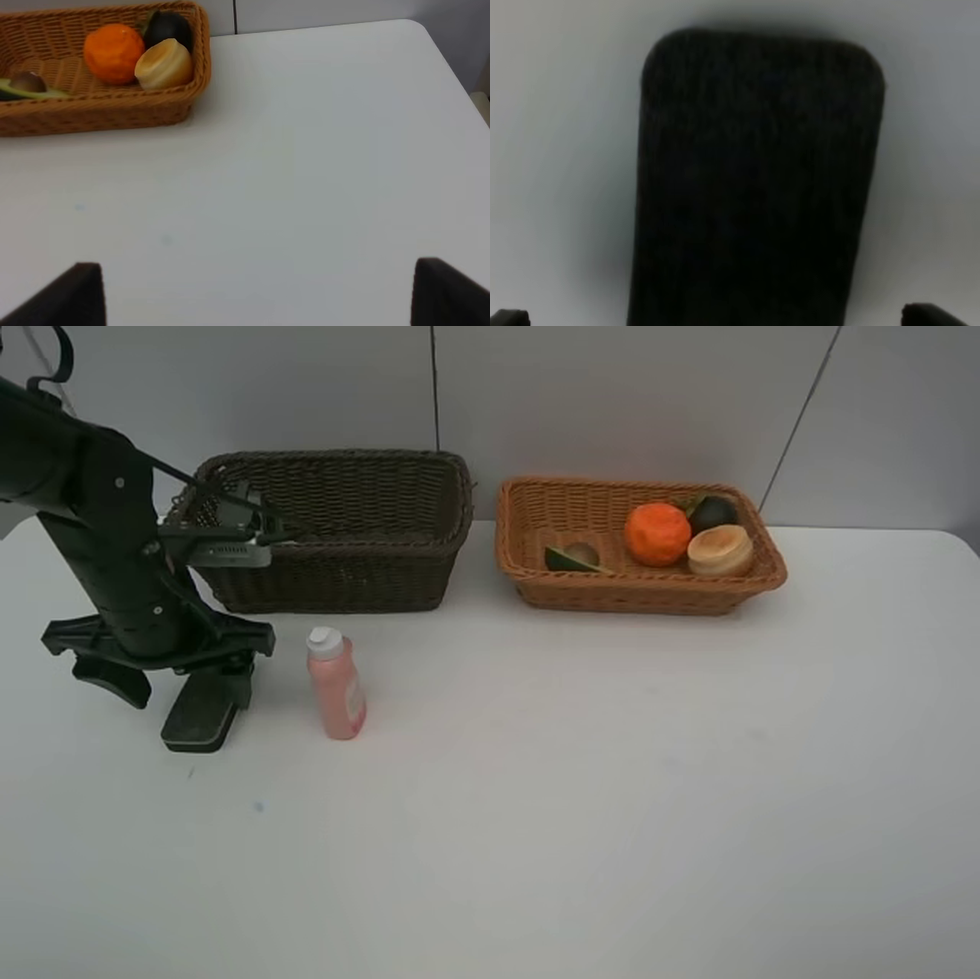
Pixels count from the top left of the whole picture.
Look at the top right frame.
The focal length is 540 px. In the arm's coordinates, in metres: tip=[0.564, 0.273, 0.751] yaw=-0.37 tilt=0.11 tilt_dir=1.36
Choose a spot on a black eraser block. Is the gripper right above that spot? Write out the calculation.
Black eraser block: pixel (754, 217)
Spot straight below the gripper: (714, 320)
Offset right in the image: about 0.008 m
Offset up in the image: about 0.026 m
Image right, in the arm's axes = (cos(yaw), sin(yaw)) = (cos(-0.37), sin(-0.37)) = (0.932, -0.362)
Image up, in the arm's axes = (-sin(yaw), cos(yaw)) = (0.362, 0.932)
Move = offset right * image right + offset up * image up = 0.008 * (0.932, -0.362) + 0.026 * (0.362, 0.932) = (0.017, 0.021) m
Goal = tip + move = (0.564, 0.273) + (0.017, 0.021) = (0.581, 0.294) m
Length of the move = sqrt(0.017^2 + 0.021^2) = 0.027 m
Lined up (within 0.02 m)? 0.027 >= 0.02, so no
